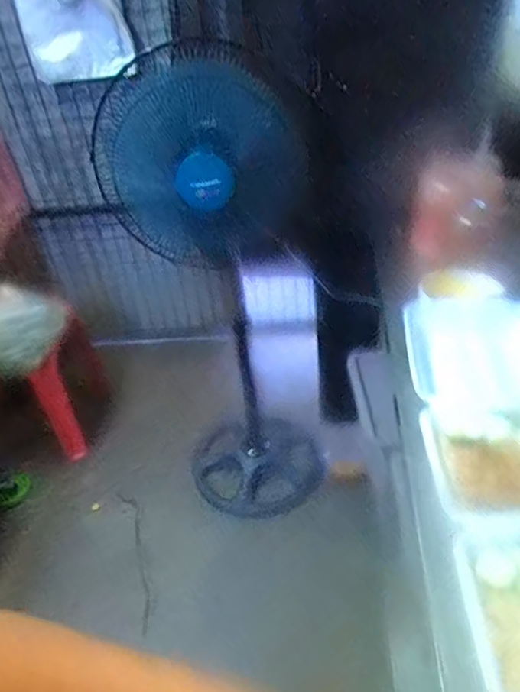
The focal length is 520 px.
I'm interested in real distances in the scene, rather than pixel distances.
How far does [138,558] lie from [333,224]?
104.6 cm

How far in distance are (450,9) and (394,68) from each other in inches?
5.16

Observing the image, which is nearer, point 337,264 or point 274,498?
point 337,264

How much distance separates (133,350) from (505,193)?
1.399 metres

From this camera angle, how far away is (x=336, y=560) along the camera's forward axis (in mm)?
1329

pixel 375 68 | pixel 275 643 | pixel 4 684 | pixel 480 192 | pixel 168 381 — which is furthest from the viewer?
pixel 168 381

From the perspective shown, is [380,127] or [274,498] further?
[274,498]

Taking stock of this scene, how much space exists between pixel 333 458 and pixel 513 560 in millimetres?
1019

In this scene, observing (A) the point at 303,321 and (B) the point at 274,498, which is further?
(A) the point at 303,321

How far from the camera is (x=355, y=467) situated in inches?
58.06

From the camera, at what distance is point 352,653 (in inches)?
47.98

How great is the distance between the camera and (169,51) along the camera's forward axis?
101.0 centimetres

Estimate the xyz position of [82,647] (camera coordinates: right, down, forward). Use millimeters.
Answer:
(-114, 193, 333)

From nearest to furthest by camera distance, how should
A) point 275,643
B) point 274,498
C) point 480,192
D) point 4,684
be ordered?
point 4,684 < point 480,192 < point 275,643 < point 274,498

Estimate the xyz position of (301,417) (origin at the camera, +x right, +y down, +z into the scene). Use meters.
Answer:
(0.125, 0.215, 1.562)

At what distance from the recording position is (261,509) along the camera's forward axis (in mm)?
1479

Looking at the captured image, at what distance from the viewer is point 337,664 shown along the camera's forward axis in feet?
3.966

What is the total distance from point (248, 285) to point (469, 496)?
1263 mm

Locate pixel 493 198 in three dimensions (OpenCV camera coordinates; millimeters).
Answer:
(393, -248, 876)

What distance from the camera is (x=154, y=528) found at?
149.8 cm

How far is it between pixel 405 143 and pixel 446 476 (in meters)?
0.750

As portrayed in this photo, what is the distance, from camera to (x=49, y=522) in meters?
1.506

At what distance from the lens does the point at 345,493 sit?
144.2cm
